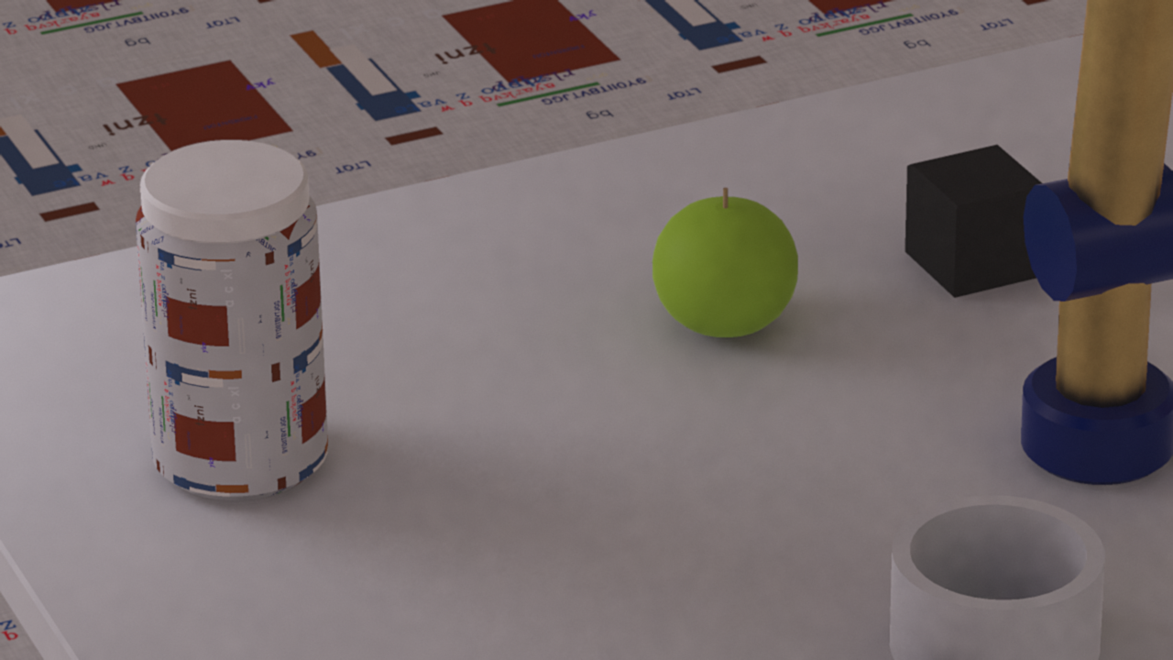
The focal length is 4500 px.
- Given 1 metre, is the point at (x=960, y=86) nearer the camera than that? Return JSON.
- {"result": false}
- Given 3 metres, is the jar at (x=232, y=319) nearer the camera than that? Return JSON.
- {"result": true}
- Given 3 metres, is the cube at (x=969, y=219) nearer the camera than that? Return JSON.
- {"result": true}
- Given 1 metre, is the point at (x=933, y=555) nearer the camera than that? Return JSON.
- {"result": false}
